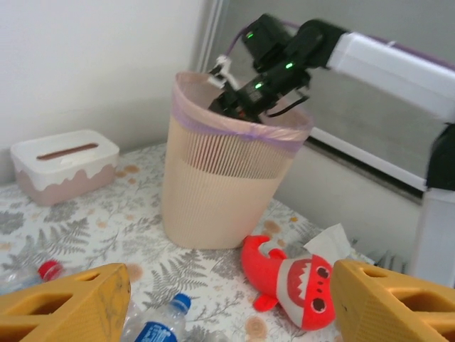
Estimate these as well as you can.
Input: Break down the path from the hand to the bottle @ (161,324) into its three gripper-frame parts. Answer in centimeters. A rough figure will do. Say it as you would aloud.
Output: nine centimetres left / twenty-eight centimetres down / eighteen centimetres forward
